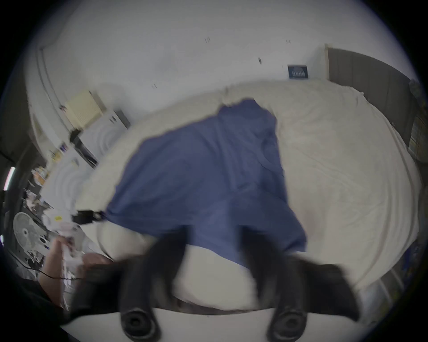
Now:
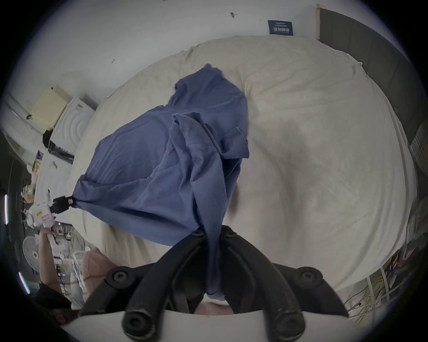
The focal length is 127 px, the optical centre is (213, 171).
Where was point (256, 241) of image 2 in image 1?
hidden
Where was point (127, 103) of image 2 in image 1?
[169, 124]
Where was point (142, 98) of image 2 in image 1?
[186, 122]
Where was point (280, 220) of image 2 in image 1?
[314, 208]
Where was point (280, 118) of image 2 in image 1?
[304, 140]
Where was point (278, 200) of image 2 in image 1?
[310, 194]
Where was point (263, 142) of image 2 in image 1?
[294, 156]
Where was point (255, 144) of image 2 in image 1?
[289, 157]
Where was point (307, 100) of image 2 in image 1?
[322, 127]
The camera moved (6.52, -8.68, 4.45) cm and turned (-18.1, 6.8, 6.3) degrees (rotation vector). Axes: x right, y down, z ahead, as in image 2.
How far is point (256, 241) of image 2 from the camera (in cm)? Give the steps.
In image 1: hidden, so can't triangulate
Depth by eye ≈ 16.8 cm
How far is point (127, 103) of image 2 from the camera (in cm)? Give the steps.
In image 1: (169, 124)
Lens distortion: too large to triangulate
Depth by eye ≈ 46.8 cm
